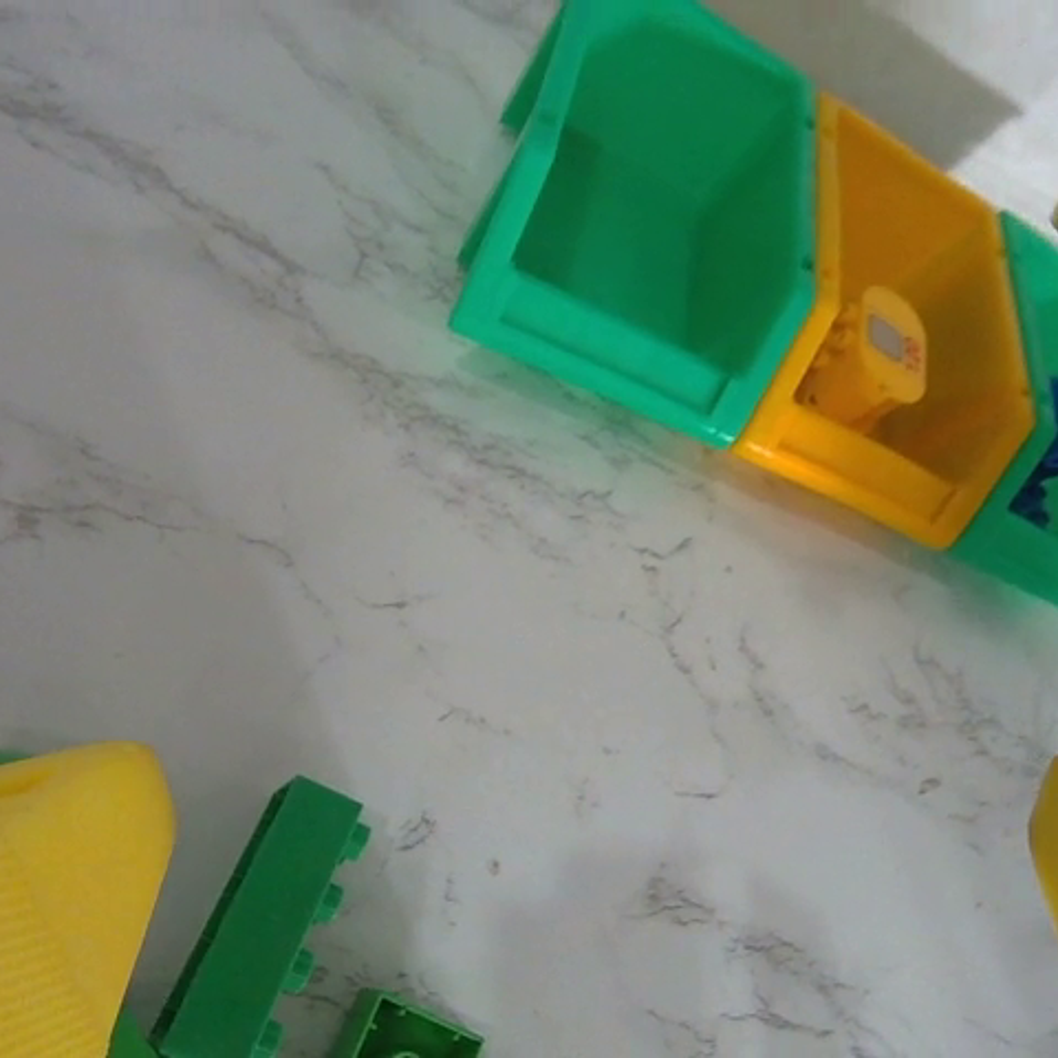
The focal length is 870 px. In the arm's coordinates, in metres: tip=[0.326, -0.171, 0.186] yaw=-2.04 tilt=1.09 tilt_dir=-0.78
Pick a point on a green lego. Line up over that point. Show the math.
Green lego: at (250, 957)
Spot straight below the gripper: (297, 887)
Gap right in the image ≈ -0.008 m
Gap up in the image ≈ -0.015 m
Image right, in the arm's axes = (cos(yaw), sin(yaw)) = (cos(-2.04), sin(-2.04)) = (-0.452, -0.892)
Image up, in the arm's axes = (-sin(yaw), cos(yaw)) = (0.892, -0.452)
Move = gap right × image right + gap up × image up = -0.008 × (-0.452, -0.892) + (-0.015) × (0.892, -0.452) = (-0.010, 0.014) m
Goal = tip + move = (0.326, -0.171) + (-0.010, 0.014) = (0.316, -0.157) m
Length of the move = √((-0.010)² + 0.014²) = 0.017 m
Lined up before the move (within 0.02 m)? 0.017 < 0.02, so yes
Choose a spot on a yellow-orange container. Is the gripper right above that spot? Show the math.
Yellow-orange container: at (907, 232)
Spot straight below the gripper: (297, 887)
Gap right in the image ≈ 0.235 m
Gap up in the image ≈ 0.314 m
Image right, in the arm's axes = (cos(yaw), sin(yaw)) = (cos(-2.04), sin(-2.04)) = (-0.452, -0.892)
Image up, in the arm's axes = (-sin(yaw), cos(yaw)) = (0.892, -0.452)
Move = gap right × image right + gap up × image up = 0.235 × (-0.452, -0.892) + 0.314 × (0.892, -0.452) = (0.174, -0.352) m
Goal = tip + move = (0.326, -0.171) + (0.174, -0.352) = (0.500, -0.523) m
Length of the move = √(0.174² + (-0.352)²) = 0.393 m
Lined up (within 0.02 m)? 0.393 ≥ 0.02, so no
